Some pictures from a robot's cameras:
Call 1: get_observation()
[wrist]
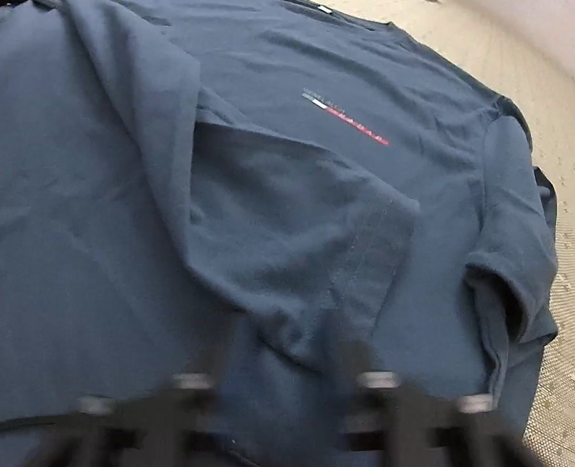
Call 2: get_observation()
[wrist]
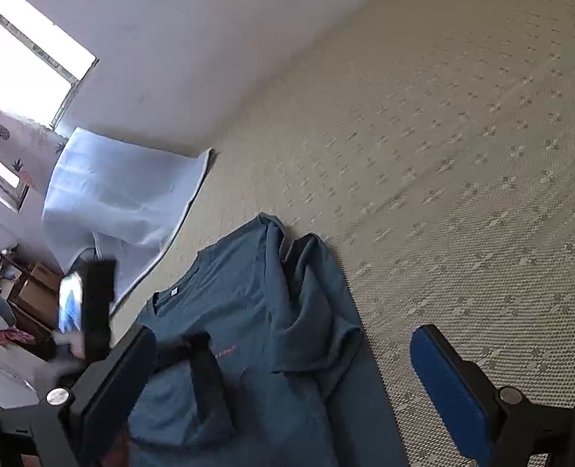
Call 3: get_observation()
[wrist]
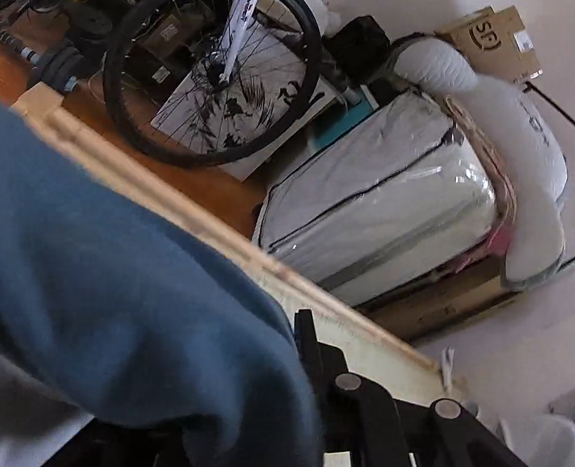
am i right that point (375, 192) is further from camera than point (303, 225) no
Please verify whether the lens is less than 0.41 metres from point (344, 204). no
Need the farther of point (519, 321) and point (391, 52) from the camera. point (519, 321)
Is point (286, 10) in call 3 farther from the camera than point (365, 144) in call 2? yes
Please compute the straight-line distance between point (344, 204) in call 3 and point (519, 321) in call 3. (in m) roughly 0.934 metres
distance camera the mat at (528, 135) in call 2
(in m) roughly 0.247 metres
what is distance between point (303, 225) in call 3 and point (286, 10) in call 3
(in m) roughly 0.645 metres
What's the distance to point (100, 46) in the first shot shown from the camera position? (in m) roughly 0.160 metres
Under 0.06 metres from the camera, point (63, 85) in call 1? no
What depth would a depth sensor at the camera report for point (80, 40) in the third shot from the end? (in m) roughly 0.171 metres
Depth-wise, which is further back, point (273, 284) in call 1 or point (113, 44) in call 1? point (113, 44) in call 1
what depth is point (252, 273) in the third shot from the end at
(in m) roughly 0.117 metres
